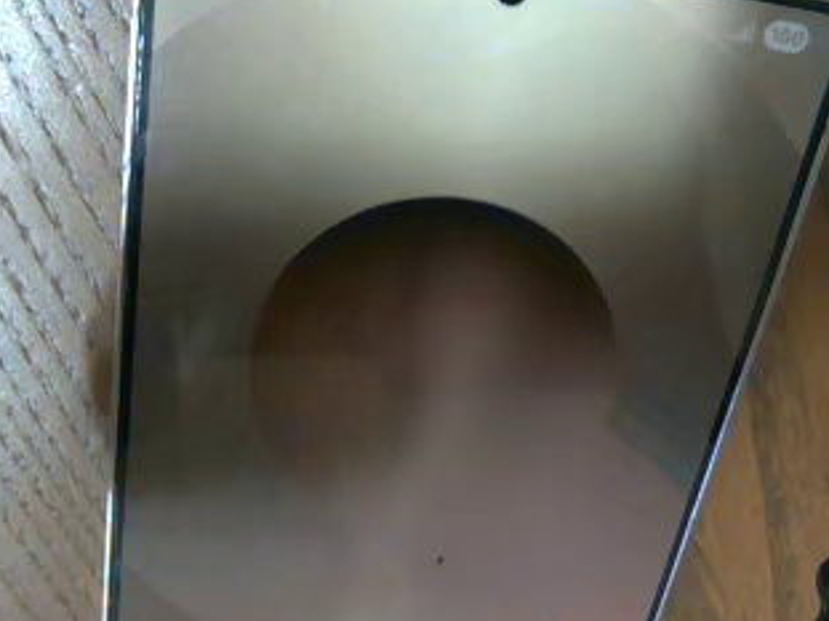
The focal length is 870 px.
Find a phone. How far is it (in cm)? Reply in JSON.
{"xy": [483, 126], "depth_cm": 10.5}
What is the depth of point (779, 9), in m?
0.102
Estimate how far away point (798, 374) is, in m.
0.121
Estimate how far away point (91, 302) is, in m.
0.111
